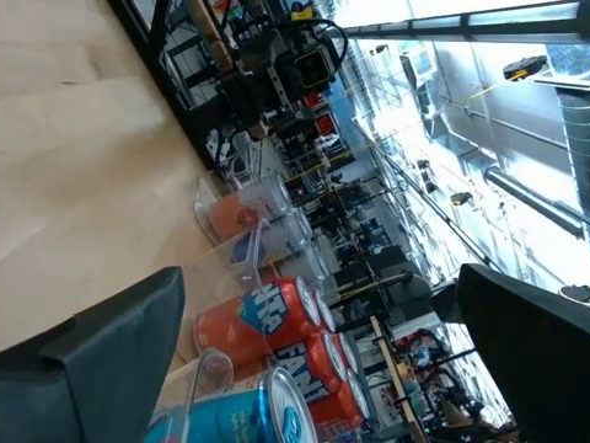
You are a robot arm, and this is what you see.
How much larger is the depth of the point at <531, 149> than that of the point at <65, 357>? Estimated 3945 mm.
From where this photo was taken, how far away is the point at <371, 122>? Approximately 4905 mm.
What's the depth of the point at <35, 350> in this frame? Close to 62 mm.
